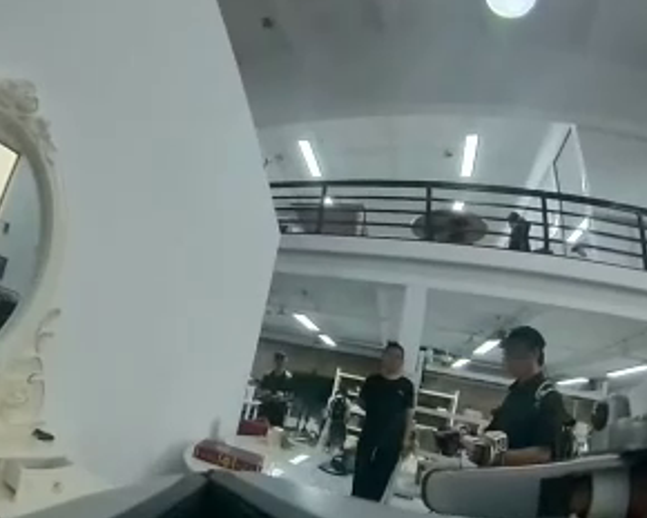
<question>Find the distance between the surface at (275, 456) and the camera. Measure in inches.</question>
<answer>about 56.4in</answer>
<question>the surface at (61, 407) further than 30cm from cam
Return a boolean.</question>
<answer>true</answer>
